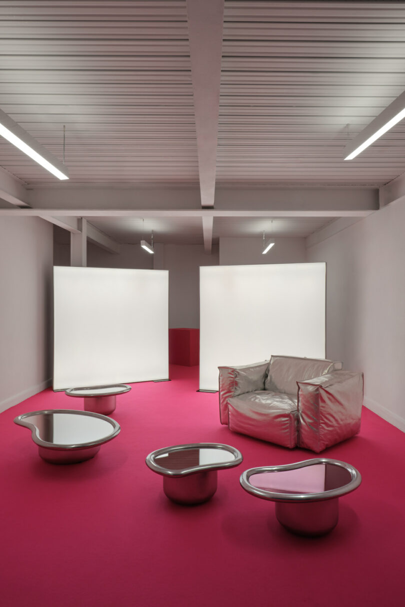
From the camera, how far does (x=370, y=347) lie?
5.89 metres

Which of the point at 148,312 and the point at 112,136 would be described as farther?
the point at 148,312

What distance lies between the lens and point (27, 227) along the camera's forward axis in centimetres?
645

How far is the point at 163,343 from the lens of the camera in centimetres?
796

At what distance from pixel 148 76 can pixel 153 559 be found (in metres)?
3.30

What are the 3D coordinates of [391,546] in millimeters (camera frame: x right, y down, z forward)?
(1210, 1561, 2490)

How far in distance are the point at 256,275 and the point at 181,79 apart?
4464mm

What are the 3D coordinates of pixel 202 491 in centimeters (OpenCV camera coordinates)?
(0, 145, 300)

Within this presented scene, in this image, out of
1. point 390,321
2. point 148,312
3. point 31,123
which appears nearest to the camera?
point 31,123

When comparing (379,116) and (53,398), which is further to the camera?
(53,398)

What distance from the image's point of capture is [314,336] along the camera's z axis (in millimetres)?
6711

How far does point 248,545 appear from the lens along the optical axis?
8.18 ft

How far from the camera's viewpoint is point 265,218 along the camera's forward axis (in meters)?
7.62

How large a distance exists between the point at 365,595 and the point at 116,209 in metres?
5.02

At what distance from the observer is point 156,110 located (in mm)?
3410

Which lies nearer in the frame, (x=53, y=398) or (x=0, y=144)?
(x=0, y=144)

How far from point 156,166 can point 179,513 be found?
3.82 metres

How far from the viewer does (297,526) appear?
255 cm

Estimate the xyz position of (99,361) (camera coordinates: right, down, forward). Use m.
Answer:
(-1.95, 1.11, 7.34)

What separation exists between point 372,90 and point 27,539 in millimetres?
4156

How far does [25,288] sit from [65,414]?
2.82 meters

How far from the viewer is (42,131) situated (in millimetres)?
3873

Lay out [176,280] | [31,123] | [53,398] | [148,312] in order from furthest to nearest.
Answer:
[176,280] → [148,312] → [53,398] → [31,123]
